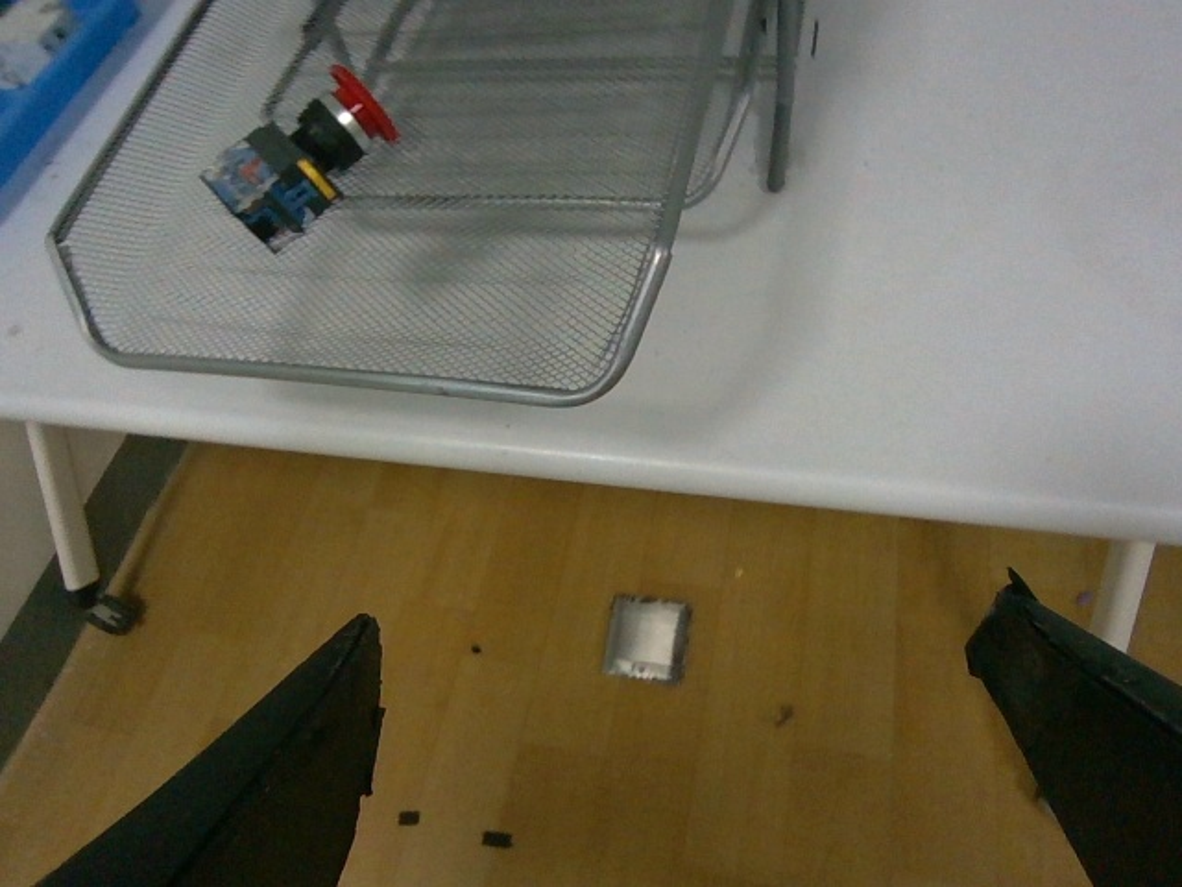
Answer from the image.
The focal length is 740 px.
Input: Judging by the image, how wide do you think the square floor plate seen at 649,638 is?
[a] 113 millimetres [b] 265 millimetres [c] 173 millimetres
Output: [a] 113 millimetres
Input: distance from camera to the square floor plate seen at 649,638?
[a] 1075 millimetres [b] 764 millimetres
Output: [a] 1075 millimetres
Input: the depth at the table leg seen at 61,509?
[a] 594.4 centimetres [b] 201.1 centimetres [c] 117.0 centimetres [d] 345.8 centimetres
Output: [c] 117.0 centimetres
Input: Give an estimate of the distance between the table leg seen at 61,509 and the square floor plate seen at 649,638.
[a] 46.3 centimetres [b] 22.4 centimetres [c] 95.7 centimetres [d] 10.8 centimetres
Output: [c] 95.7 centimetres
